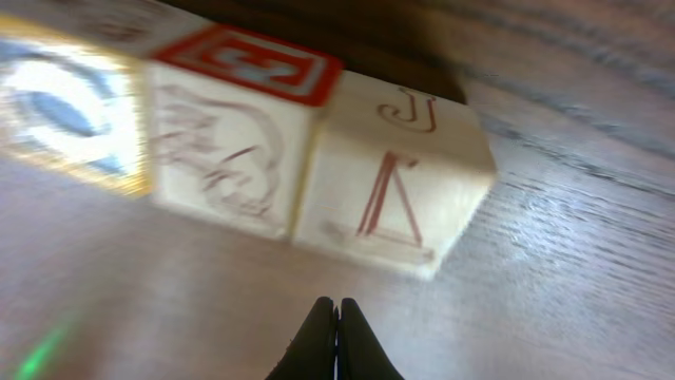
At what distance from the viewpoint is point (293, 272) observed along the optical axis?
0.12m

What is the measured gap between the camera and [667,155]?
0.08 metres

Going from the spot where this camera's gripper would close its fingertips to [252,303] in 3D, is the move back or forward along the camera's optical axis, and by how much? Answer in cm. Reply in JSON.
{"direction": "forward", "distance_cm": 4.1}

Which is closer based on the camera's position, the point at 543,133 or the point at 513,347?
the point at 543,133

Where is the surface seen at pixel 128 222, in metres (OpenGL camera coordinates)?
(-0.073, -0.012, -0.120)

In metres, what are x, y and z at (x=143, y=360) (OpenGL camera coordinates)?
(-0.104, -0.094, -0.185)

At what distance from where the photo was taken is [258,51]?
6.5cm

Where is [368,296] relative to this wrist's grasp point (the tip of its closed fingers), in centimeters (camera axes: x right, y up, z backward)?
(1.2, -0.3, -2.7)

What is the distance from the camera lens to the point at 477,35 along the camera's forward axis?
6.9cm

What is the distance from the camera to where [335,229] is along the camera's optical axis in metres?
0.06

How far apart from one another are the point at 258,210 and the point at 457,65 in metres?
0.05

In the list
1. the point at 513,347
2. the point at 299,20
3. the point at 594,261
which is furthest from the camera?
the point at 513,347

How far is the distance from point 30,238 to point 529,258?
18.3 cm

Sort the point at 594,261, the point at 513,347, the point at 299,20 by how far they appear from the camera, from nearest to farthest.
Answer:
the point at 299,20
the point at 594,261
the point at 513,347

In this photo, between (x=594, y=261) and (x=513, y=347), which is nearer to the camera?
(x=594, y=261)

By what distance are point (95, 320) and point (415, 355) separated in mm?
153

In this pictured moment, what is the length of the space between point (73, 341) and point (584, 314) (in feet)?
0.79

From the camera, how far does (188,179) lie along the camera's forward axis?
6.2 centimetres

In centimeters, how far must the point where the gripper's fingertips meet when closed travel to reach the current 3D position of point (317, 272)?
2.5

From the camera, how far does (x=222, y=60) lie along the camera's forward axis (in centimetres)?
5.6

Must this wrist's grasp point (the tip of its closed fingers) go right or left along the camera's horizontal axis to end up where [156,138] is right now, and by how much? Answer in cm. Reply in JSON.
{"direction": "left", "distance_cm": 3.0}

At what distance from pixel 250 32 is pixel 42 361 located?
0.25m

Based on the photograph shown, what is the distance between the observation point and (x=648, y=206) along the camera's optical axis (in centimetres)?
8.4

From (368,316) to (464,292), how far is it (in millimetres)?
37

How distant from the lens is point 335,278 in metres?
0.12

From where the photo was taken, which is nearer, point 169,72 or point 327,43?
point 169,72

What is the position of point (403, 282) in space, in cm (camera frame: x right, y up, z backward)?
(2.3, -3.1, -11.5)
